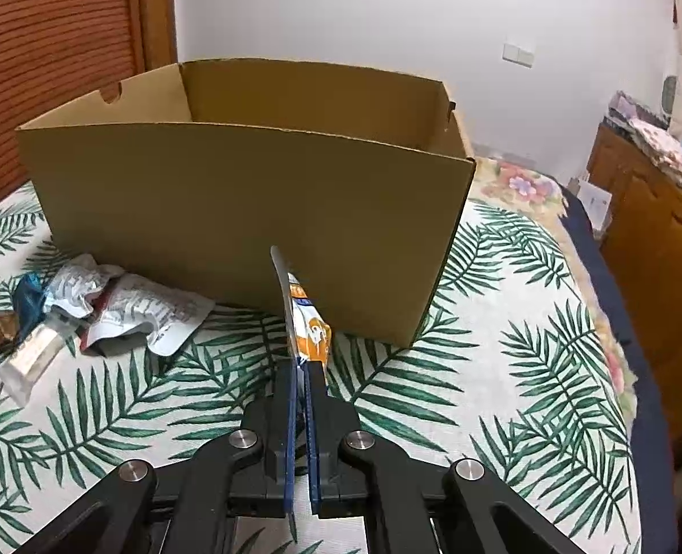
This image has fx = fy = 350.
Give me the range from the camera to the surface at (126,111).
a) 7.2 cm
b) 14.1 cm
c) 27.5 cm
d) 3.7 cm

c

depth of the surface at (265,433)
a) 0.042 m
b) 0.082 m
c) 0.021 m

b

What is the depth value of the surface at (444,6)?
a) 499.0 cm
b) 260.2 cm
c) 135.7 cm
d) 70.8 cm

c

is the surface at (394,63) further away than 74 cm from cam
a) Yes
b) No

a

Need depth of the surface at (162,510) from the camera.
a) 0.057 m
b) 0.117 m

a

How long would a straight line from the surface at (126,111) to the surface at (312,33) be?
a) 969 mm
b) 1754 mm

b

